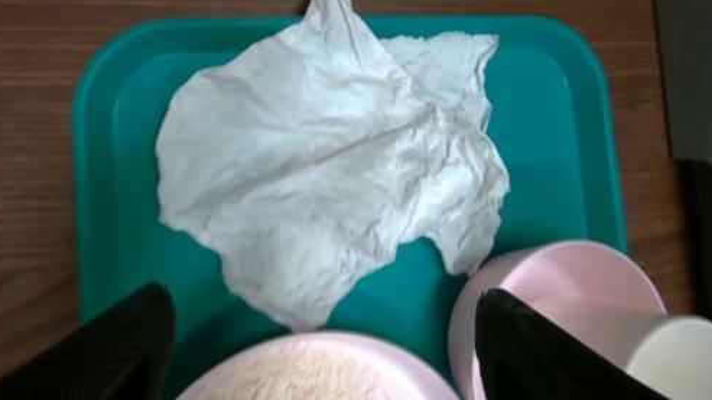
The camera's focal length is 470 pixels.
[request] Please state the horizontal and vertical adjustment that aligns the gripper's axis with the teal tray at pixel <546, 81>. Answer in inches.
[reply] 5.4 right, 0.9 down
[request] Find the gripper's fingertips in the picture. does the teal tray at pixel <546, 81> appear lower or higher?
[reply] higher
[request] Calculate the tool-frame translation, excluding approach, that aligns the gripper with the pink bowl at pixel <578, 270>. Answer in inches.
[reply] 5.1 right, 3.7 down
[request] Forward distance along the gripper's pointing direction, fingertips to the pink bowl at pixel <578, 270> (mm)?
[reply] 117
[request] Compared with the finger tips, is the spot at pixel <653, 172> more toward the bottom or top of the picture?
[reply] top
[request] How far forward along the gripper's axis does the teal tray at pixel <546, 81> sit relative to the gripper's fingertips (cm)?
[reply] 21.1
